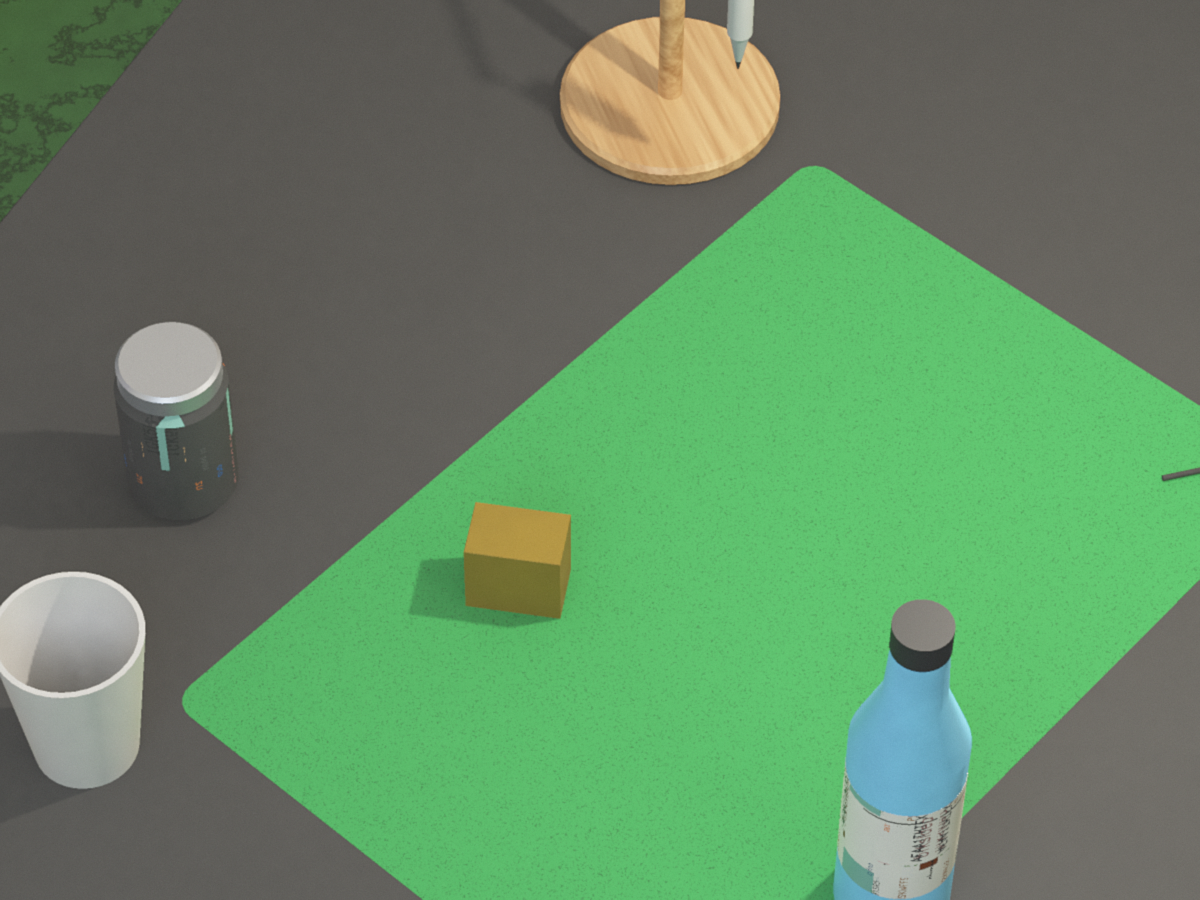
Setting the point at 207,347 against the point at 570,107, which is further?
the point at 570,107

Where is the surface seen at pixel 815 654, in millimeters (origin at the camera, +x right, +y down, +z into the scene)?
(116, 110, 2051)

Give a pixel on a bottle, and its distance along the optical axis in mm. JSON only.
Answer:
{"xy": [905, 769], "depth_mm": 1825}

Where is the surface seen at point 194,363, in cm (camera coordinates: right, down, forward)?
(-21.7, -4.6, 203.9)

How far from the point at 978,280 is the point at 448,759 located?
1.481 feet

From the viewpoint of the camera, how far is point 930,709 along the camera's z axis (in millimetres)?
1806

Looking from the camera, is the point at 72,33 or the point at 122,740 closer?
the point at 122,740

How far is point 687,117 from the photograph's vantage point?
228.2 centimetres

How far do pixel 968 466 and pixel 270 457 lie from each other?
15.39 inches

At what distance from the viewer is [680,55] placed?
7.431ft

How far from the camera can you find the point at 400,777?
2000mm

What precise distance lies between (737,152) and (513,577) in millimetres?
355

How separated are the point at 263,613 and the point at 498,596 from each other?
5.05 inches

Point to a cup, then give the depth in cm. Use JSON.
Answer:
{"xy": [74, 655], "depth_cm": 199.9}

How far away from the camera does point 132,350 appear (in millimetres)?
2045

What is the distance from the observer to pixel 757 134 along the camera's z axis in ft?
7.459

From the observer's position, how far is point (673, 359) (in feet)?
7.156

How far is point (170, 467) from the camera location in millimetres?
2063

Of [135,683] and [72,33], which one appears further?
[72,33]
